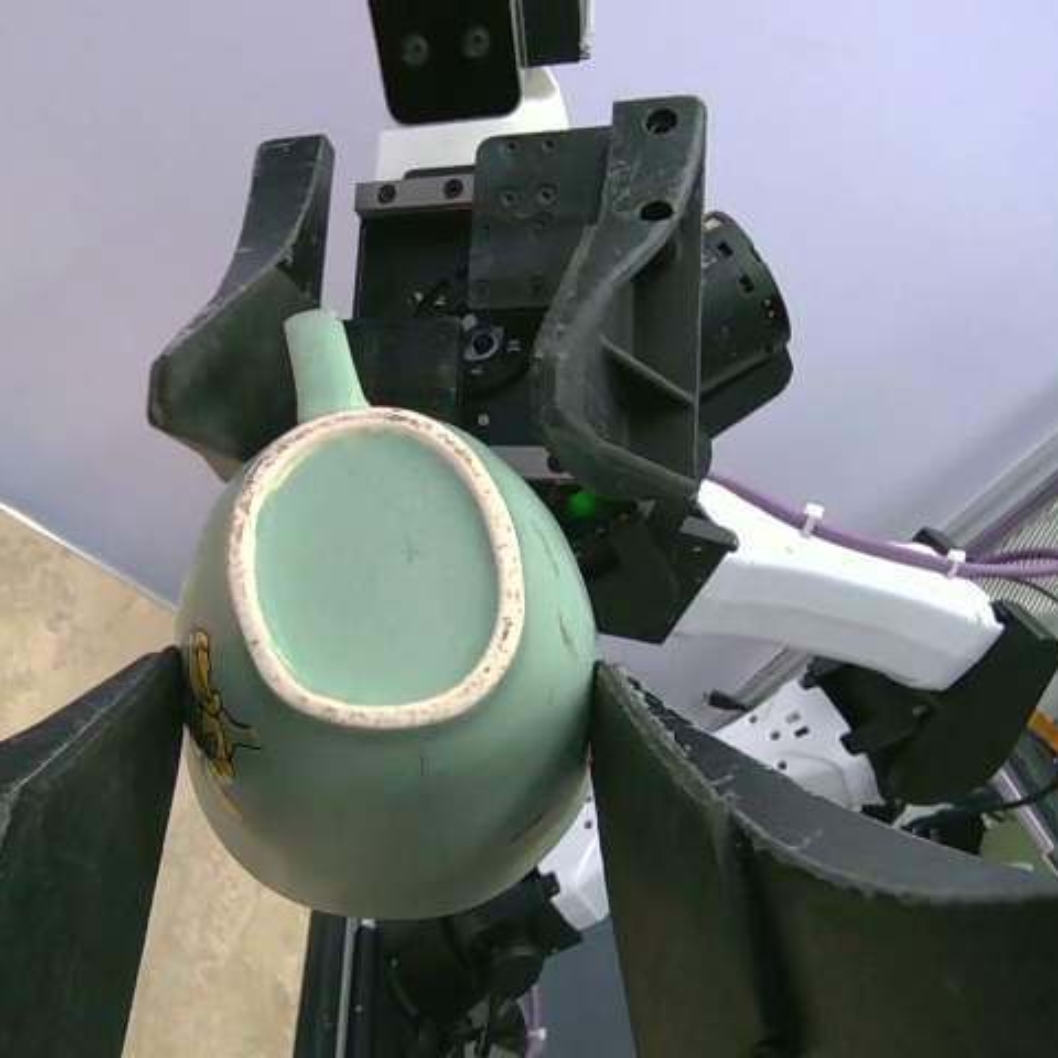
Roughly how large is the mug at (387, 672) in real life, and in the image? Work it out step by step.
Physical size ≈ 7.8 cm
Edges: (387, 408), (387, 918)
Size in the image = 918 - 408 = 510 px
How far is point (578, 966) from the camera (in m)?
0.716
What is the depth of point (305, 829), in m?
0.124
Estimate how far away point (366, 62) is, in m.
0.576
